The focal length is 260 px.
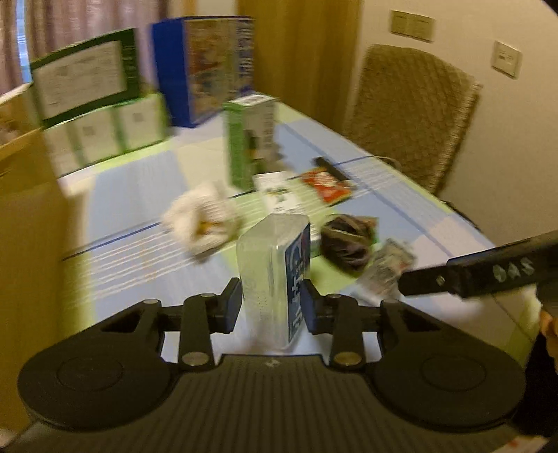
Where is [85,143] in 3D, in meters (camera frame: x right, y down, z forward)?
(-0.327, -0.136, 0.354)

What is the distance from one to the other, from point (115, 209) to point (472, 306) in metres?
0.445

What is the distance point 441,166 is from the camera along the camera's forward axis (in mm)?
651

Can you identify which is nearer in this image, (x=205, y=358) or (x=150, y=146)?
(x=205, y=358)

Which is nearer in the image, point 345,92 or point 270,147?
point 270,147

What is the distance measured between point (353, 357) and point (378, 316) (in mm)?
36

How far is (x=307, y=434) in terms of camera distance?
37 mm

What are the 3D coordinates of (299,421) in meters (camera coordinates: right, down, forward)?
(0.005, 0.040, 0.040)

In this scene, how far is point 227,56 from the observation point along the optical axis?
1.627ft

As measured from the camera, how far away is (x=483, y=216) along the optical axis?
650 mm

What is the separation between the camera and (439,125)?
0.620 meters

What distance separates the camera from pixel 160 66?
0.405 meters

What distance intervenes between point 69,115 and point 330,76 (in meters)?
0.847

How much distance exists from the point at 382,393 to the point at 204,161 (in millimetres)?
394

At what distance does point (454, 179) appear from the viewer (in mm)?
712

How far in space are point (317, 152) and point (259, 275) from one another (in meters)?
0.336

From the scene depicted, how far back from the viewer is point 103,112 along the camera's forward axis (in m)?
0.343

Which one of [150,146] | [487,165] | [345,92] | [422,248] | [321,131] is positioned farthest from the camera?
[345,92]

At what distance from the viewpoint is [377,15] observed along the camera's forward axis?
0.663 meters

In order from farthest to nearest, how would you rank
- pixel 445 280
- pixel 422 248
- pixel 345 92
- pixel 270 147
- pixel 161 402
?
pixel 345 92 → pixel 270 147 → pixel 422 248 → pixel 445 280 → pixel 161 402

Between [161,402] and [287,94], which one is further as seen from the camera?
[287,94]

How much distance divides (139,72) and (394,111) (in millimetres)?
750

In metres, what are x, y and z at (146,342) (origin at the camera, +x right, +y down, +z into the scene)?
(-0.037, 0.036, 0.065)
